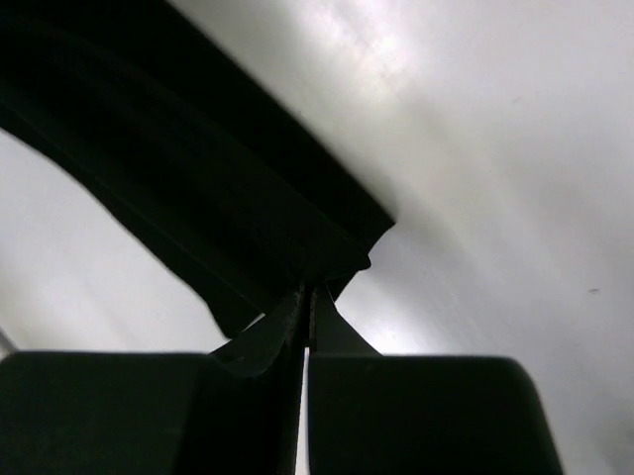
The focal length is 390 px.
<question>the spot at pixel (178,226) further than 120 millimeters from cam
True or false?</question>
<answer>True.</answer>
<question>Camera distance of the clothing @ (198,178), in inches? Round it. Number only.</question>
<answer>10</answer>
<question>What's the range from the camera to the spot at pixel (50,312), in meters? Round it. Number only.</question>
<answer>0.38</answer>
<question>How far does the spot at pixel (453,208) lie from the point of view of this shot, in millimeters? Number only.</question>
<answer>240</answer>
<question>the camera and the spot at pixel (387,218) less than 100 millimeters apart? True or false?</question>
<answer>False.</answer>
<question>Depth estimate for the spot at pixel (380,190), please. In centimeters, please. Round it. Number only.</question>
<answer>25</answer>
